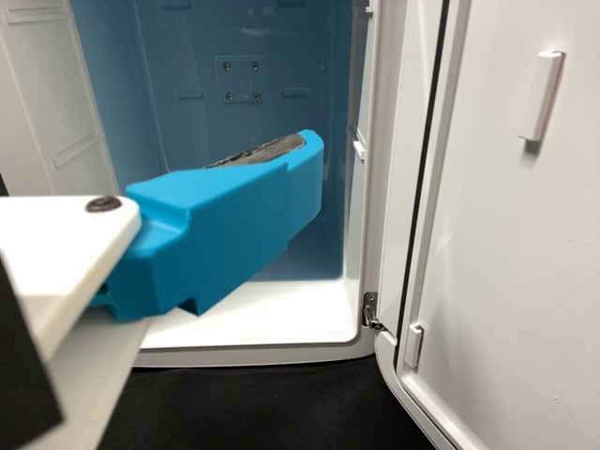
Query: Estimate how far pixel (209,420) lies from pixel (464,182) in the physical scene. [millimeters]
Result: Roughly 253 millimeters in a straight line.
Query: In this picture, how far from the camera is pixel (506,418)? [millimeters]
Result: About 226 millimeters.
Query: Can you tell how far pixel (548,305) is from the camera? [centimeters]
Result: The depth is 18.7 centimeters.
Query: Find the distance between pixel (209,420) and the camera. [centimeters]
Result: Depth: 31.6 centimeters.
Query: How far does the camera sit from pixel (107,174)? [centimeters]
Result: 34.2 centimeters.
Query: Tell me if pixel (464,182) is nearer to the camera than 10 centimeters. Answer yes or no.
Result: No
